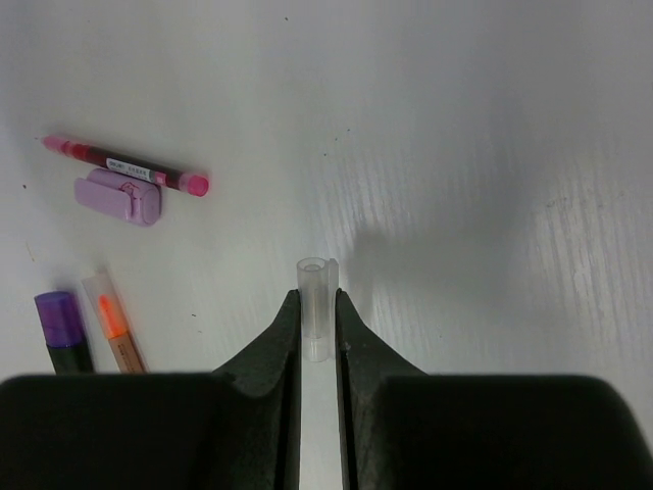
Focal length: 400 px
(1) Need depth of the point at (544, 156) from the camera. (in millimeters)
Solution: Maybe 130 millimeters.
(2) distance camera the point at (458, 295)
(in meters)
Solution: 0.152 meters from the camera.
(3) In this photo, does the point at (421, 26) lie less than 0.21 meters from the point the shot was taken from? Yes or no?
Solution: yes
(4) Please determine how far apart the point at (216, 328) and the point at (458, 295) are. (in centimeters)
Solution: Close to 12.5 centimeters.
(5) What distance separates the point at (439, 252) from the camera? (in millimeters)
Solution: It's roughly 151 millimeters from the lens.
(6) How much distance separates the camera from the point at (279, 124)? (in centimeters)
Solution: Looks like 16.7 centimeters.
